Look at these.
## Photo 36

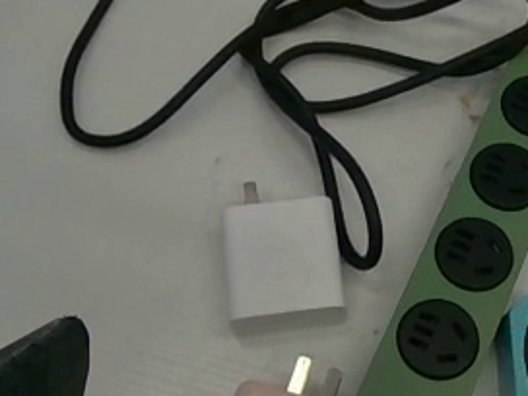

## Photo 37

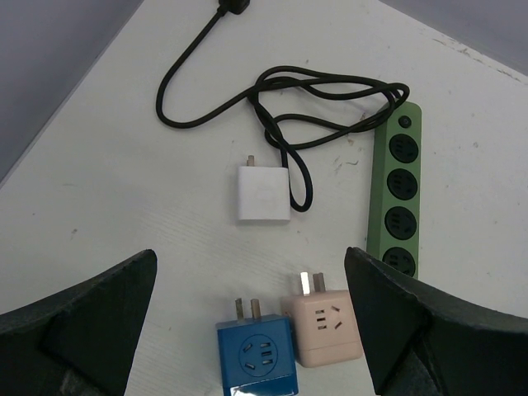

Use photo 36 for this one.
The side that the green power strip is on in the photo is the right.
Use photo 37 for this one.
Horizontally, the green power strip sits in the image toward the right.
